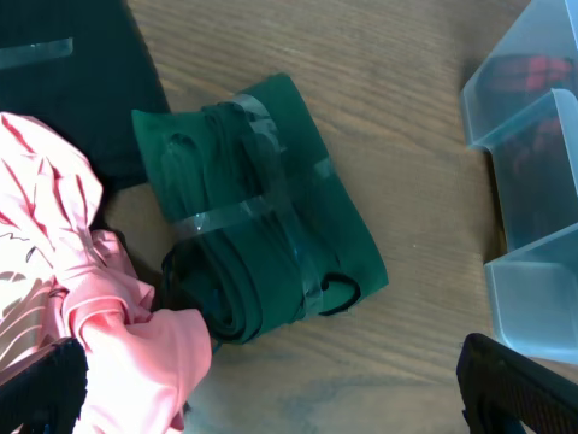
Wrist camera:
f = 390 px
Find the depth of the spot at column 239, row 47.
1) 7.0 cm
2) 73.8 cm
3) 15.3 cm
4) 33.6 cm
4)

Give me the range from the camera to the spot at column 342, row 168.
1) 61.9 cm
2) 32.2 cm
2)

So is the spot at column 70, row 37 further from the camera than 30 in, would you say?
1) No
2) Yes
1)

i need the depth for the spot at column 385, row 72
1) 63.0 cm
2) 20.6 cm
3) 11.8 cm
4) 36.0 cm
4)

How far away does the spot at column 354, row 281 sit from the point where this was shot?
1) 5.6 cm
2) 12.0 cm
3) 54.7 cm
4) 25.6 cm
4)

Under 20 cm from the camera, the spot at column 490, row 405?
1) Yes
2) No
1)

